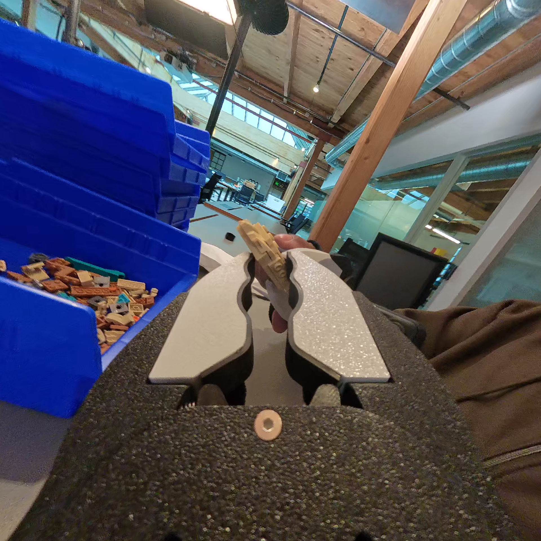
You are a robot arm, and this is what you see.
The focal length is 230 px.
Looking through the camera, the point at x=30, y=251 is about 296 mm away.
The point at x=16, y=7 appears at a camera distance of 4431 mm.
The camera sees the point at x=42, y=276 at a depth of 252 mm.
In this photo, of the point at x=6, y=84 and the point at x=447, y=101, the more distant one is the point at x=447, y=101.
